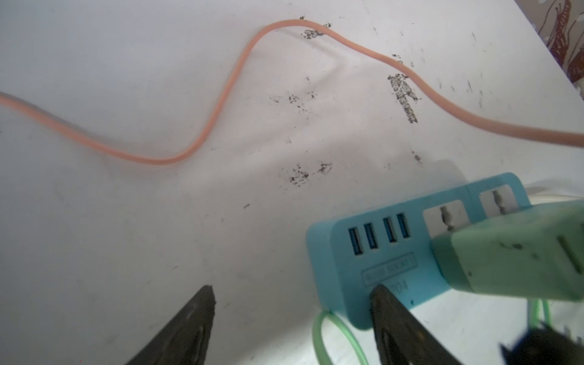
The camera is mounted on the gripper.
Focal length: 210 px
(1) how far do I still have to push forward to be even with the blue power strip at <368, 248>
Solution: The forward offset of the blue power strip at <368, 248> from the gripper's fingertips along the gripper's axis is 0.6 inches.
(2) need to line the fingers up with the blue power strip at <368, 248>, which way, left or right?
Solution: The lateral correction needed for the blue power strip at <368, 248> is to the right.
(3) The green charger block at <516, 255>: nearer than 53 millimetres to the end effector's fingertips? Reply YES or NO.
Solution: NO
